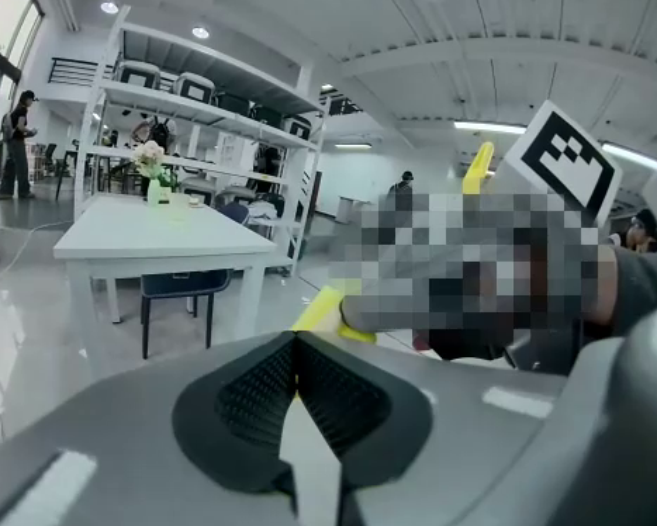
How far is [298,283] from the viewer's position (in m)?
2.326

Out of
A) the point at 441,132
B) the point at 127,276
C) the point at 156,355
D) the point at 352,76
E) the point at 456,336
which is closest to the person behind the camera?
the point at 456,336

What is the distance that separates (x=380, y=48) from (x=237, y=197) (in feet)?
8.093

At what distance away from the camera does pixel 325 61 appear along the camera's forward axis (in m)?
2.042

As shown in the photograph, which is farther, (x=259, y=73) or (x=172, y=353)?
(x=259, y=73)

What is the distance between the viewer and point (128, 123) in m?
3.138

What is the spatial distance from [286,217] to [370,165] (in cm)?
350.8

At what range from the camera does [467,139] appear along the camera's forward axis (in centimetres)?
368.0

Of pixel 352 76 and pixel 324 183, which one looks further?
pixel 324 183

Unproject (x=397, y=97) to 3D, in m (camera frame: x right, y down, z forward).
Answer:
(1.245, -2.702, 2.870)

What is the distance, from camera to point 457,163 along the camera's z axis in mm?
4520

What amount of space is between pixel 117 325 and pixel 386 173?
544.1 centimetres

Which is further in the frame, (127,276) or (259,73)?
(259,73)

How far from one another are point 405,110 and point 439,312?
4415 mm

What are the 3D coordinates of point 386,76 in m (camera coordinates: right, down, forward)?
(0.926, -2.627, 2.344)

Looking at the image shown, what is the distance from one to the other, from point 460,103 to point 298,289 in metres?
3.563

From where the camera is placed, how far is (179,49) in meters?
0.806

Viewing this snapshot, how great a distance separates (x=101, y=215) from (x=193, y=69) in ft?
5.285

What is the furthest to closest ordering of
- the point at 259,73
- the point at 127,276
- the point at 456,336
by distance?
the point at 259,73 > the point at 127,276 > the point at 456,336

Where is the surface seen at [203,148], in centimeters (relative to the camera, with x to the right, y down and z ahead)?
(-364.4, -333.4, 496.8)

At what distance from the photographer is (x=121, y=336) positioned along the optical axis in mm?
873

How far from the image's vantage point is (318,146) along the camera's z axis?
1.937m

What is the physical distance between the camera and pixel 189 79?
37.15 inches
